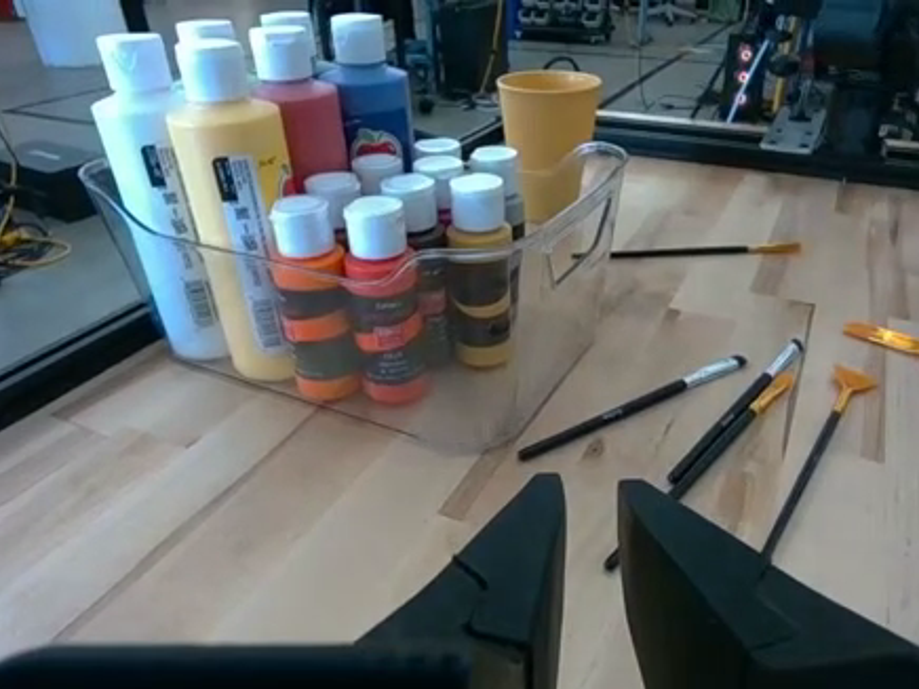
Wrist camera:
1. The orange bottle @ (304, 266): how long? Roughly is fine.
10 centimeters
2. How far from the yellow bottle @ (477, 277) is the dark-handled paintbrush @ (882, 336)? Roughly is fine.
26 centimeters
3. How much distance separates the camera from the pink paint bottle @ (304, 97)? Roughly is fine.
34 centimeters
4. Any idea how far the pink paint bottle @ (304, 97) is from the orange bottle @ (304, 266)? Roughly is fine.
9 centimeters
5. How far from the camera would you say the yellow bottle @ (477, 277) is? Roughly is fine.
31 centimeters
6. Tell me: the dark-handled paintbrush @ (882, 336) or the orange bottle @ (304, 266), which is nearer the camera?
The orange bottle
